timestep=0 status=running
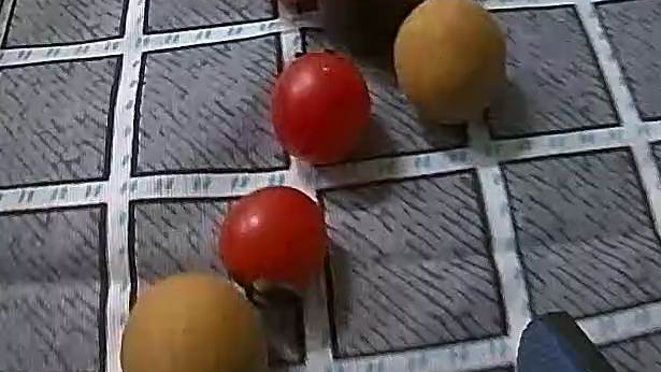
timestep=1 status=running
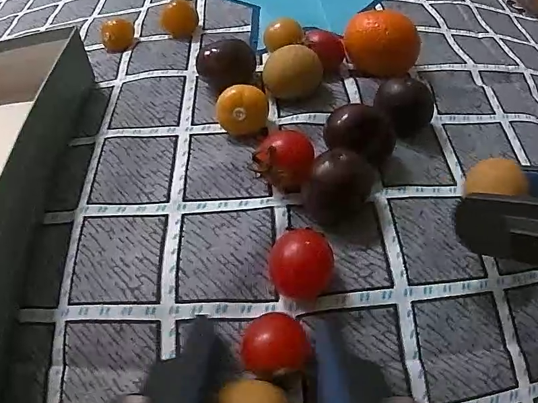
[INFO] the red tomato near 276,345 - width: 20 millimeters.
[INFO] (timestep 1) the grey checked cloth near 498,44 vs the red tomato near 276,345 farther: The grey checked cloth.
